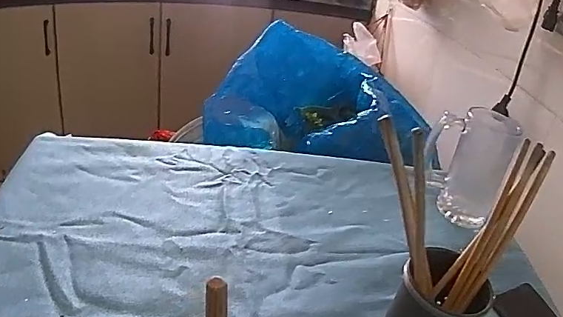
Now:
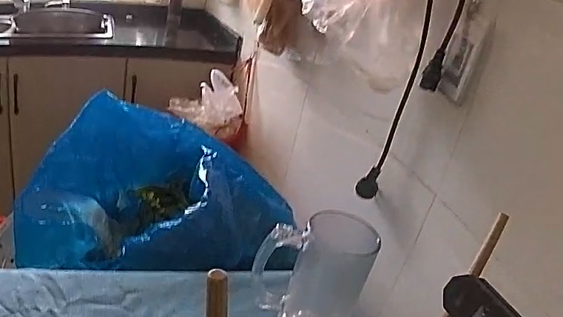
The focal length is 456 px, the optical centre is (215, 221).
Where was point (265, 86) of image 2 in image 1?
[401, 38]
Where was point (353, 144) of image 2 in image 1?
[485, 80]
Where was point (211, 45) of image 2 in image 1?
[346, 4]
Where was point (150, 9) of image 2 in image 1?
out of view
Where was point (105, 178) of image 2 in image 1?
[280, 93]
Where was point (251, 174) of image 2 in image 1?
[402, 100]
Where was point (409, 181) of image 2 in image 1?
[533, 106]
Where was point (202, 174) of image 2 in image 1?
[368, 90]
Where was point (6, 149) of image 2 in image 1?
[154, 88]
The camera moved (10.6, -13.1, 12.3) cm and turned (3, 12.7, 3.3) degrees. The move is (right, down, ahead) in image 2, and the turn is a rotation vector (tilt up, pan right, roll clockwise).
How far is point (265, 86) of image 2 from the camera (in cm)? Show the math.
Same point in image 1: (401, 38)
Lens distortion: too large to triangulate
Depth by eye ≈ 113.6 cm
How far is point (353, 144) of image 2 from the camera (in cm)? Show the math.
Same point in image 1: (485, 80)
Lens distortion: too large to triangulate
Depth by eye ≈ 76.0 cm
